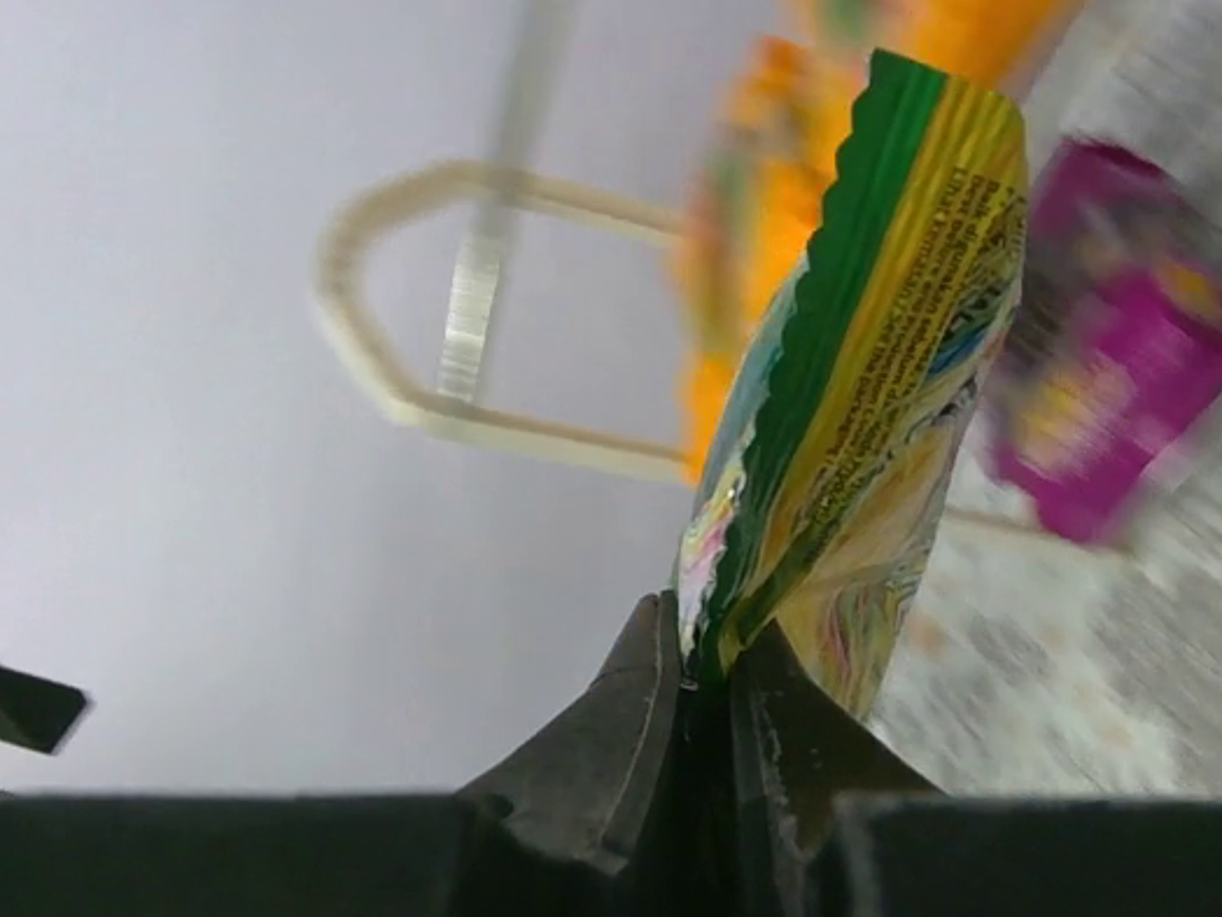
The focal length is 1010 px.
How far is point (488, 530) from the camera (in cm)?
72.3
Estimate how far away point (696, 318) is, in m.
0.472
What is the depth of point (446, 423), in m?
0.430
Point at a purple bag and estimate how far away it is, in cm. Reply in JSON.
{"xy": [1127, 341], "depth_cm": 43.2}
